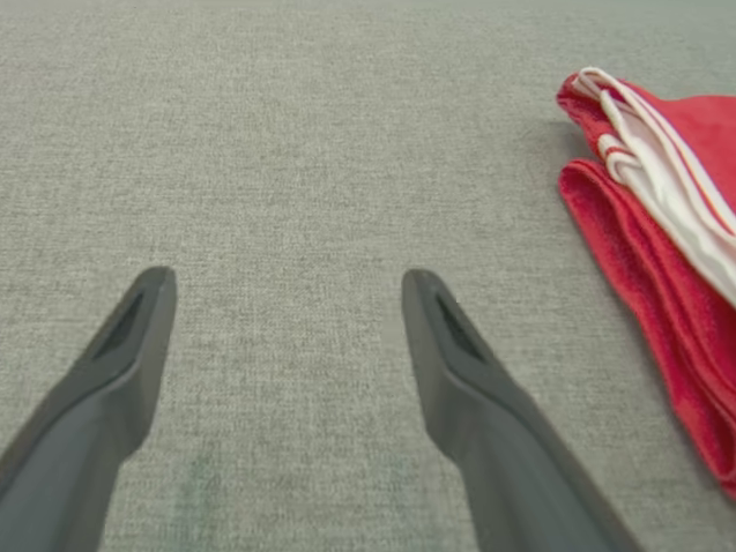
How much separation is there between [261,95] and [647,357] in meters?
0.172

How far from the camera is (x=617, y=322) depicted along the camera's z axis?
0.595 ft

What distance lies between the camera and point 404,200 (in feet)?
0.667

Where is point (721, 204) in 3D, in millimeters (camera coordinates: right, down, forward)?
(103, -21, 181)

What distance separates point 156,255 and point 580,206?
0.472 feet

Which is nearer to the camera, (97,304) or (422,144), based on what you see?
(97,304)

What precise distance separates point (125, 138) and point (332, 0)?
0.608 ft

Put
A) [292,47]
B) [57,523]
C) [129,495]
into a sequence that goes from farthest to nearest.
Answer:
[292,47], [129,495], [57,523]

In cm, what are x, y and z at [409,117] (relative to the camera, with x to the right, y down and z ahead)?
(1.7, -6.6, 23.9)

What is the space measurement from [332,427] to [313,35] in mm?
216

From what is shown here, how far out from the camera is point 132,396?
0.077 m

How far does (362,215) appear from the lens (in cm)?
19.6

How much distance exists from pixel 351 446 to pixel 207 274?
67 millimetres

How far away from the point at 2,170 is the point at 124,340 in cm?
15.0

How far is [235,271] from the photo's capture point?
17.2 cm

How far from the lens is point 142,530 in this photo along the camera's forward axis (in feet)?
0.404

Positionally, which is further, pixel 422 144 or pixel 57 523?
pixel 422 144

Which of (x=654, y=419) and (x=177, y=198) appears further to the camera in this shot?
(x=177, y=198)

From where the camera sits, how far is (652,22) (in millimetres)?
347

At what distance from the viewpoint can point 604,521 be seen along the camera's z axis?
0.217 feet

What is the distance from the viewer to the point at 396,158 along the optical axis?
8.59 inches

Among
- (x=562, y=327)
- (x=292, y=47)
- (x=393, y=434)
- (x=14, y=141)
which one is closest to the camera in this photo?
(x=393, y=434)

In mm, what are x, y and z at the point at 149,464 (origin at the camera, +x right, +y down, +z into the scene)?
(-52, 46, 132)
